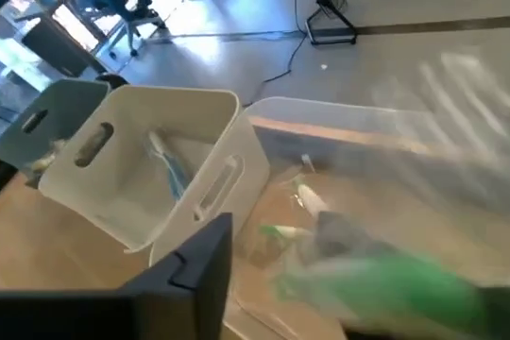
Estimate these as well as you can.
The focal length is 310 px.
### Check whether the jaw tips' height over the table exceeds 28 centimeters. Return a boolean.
False.

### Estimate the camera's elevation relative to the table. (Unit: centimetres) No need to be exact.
20 centimeters.

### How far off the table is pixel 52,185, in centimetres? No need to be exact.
7 centimeters.

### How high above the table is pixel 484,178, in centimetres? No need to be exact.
2 centimeters.

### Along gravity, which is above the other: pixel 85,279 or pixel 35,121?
Pixel 35,121.

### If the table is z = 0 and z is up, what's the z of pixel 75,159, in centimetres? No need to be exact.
6 centimeters.

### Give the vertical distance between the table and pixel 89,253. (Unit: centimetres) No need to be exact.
0 centimeters.

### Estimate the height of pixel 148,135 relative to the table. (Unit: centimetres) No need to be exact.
3 centimeters.

